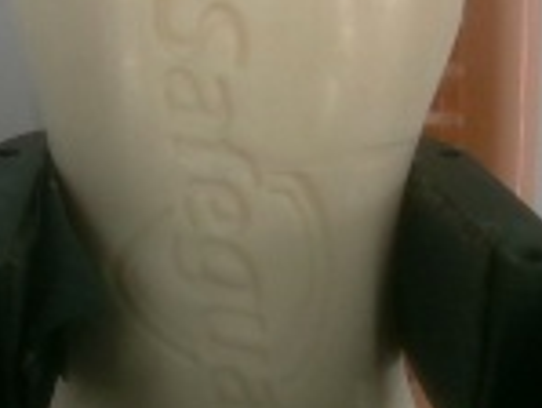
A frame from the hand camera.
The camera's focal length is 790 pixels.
Depth of the point at <423, 245> from the viewer (mm)? Roughly is fine.
90 mm
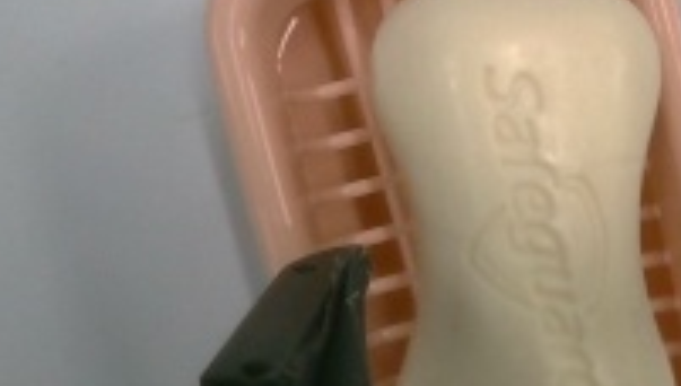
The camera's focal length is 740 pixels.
Depth of the point at <537, 177> from the viewer (mm)? Roughly is fine.
119 mm
